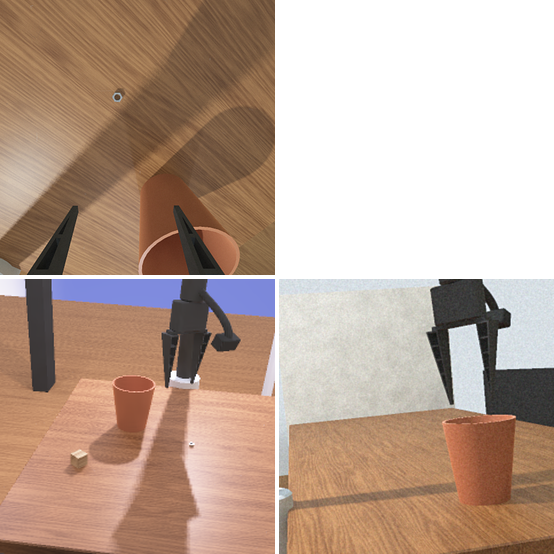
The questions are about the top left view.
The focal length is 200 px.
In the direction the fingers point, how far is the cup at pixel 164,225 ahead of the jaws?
around 2.4 centimeters
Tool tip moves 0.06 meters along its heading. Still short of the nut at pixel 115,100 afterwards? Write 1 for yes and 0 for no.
1
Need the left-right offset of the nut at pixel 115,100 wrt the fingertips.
left 1.0 centimeters
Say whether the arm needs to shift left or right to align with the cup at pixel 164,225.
right
